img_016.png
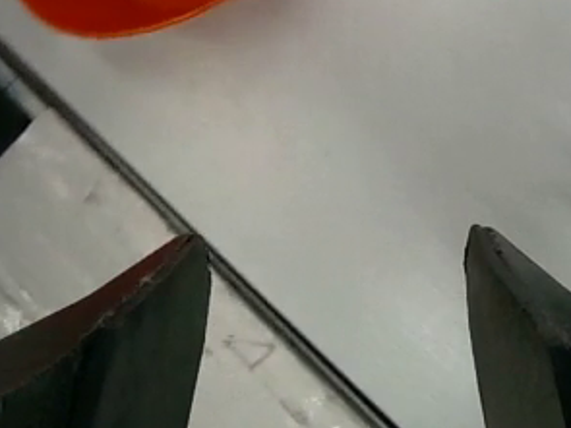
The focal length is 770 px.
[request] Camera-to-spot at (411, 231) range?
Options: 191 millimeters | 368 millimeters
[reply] 368 millimeters
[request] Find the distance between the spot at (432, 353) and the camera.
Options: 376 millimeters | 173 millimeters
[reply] 376 millimeters
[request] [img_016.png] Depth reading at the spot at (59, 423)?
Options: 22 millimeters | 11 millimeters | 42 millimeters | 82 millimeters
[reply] 82 millimeters
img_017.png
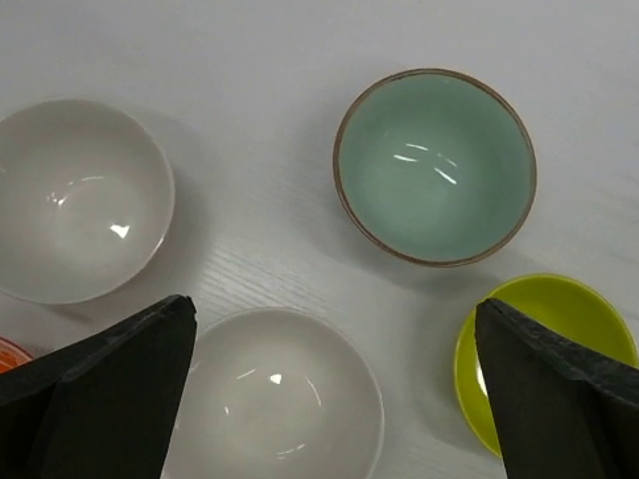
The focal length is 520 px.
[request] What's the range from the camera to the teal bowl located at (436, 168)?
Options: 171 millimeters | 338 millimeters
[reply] 338 millimeters
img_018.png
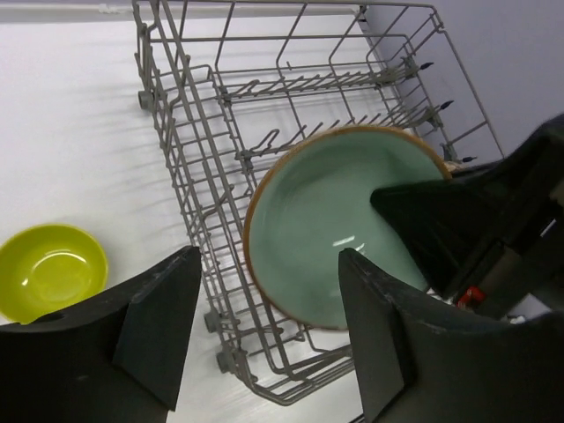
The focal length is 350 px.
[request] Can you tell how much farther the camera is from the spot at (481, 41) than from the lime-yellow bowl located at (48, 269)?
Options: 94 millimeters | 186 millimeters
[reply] 186 millimeters
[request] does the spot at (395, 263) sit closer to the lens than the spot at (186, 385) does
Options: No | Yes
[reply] Yes
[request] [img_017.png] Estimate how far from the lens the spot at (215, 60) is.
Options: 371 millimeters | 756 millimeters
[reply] 371 millimeters
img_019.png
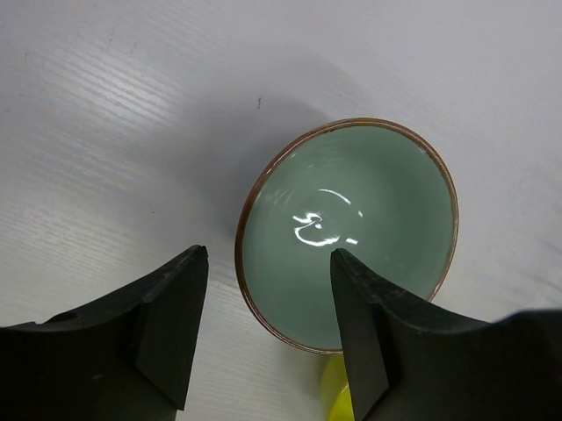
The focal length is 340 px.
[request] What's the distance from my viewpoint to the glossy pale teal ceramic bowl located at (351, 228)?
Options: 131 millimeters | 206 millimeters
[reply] 206 millimeters
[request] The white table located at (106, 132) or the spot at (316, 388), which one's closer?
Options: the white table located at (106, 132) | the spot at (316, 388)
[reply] the white table located at (106, 132)
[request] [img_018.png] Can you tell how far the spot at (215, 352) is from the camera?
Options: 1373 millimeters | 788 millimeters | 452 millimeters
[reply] 452 millimeters
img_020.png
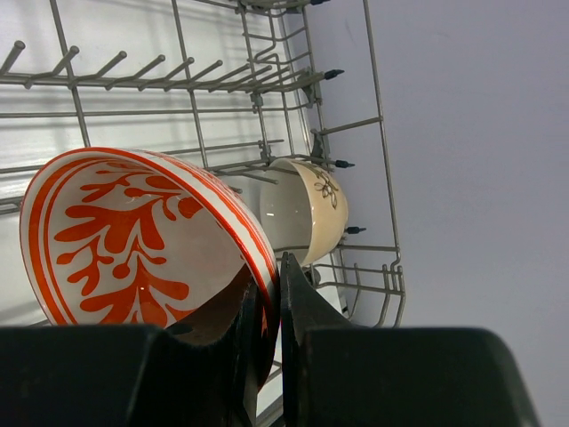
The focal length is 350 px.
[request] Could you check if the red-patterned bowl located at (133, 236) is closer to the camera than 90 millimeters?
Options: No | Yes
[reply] No
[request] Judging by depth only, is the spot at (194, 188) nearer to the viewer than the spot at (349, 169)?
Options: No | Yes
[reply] Yes
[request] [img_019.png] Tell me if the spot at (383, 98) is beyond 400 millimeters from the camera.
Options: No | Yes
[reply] No
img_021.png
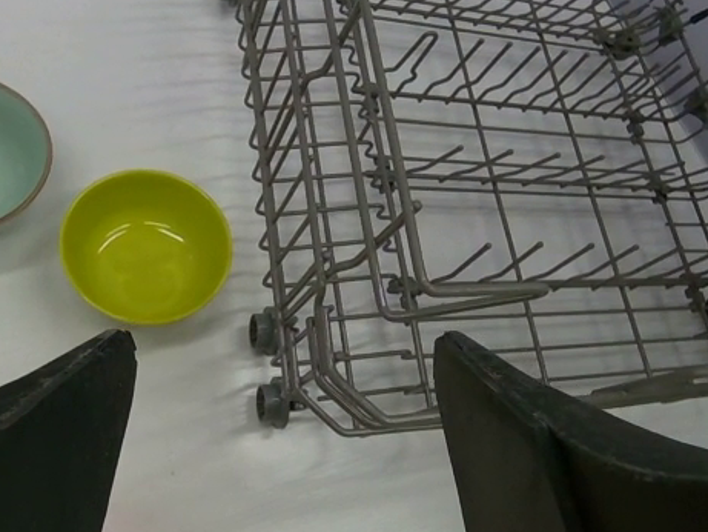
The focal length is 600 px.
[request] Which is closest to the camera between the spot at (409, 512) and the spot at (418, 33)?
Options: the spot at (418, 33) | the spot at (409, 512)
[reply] the spot at (409, 512)
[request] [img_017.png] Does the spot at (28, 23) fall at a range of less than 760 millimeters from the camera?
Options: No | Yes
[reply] Yes
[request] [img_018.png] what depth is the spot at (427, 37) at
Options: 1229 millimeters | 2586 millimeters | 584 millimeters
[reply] 584 millimeters
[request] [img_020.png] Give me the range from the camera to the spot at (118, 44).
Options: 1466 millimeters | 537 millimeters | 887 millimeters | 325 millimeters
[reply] 325 millimeters
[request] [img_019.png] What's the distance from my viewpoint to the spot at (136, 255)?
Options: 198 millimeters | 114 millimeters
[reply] 198 millimeters
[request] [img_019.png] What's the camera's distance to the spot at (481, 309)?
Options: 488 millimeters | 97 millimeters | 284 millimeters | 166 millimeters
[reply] 284 millimeters
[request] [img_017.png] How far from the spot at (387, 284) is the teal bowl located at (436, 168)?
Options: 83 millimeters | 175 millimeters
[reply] 83 millimeters
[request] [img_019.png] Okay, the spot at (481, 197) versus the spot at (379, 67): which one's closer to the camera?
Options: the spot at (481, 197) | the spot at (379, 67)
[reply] the spot at (379, 67)
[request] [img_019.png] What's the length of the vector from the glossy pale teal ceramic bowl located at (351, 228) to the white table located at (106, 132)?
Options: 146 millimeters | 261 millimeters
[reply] 146 millimeters
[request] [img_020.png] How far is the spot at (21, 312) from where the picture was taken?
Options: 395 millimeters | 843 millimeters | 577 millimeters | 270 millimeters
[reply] 270 millimeters
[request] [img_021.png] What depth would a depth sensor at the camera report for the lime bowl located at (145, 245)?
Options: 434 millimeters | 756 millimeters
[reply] 434 millimeters
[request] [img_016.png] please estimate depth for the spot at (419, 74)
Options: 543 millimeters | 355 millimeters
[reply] 355 millimeters
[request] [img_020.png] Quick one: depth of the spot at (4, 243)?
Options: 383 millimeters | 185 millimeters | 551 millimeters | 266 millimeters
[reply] 266 millimeters
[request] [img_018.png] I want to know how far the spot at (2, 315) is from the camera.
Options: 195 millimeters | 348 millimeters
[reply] 348 millimeters
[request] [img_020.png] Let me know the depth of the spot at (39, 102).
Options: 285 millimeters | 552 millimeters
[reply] 285 millimeters
